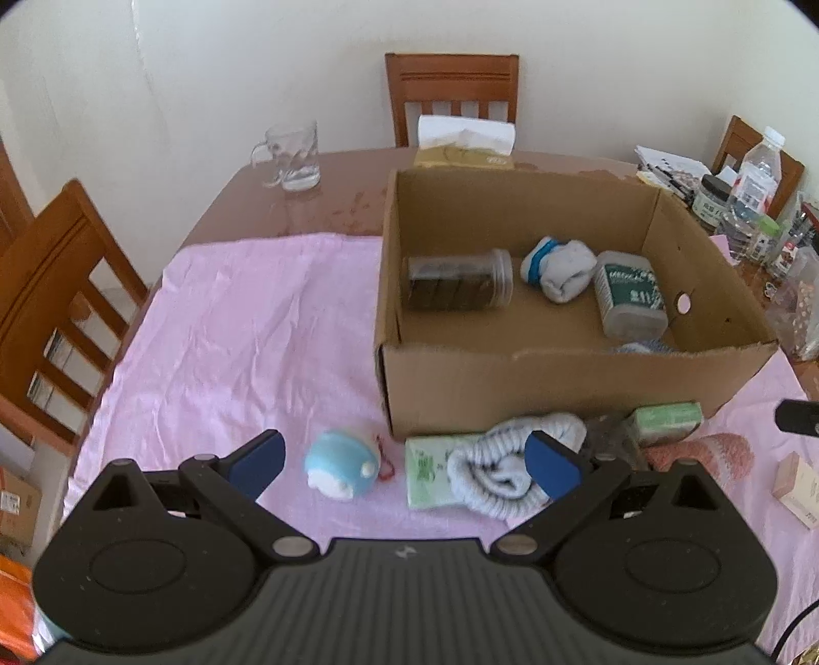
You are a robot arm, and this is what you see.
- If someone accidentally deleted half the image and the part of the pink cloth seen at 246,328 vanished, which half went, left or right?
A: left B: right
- A
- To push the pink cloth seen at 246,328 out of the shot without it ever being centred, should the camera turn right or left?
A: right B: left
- A
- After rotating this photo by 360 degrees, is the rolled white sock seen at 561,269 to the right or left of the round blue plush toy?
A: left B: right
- B
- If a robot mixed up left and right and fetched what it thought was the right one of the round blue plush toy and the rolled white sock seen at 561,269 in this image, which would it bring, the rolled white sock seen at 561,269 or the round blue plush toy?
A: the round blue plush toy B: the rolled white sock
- A
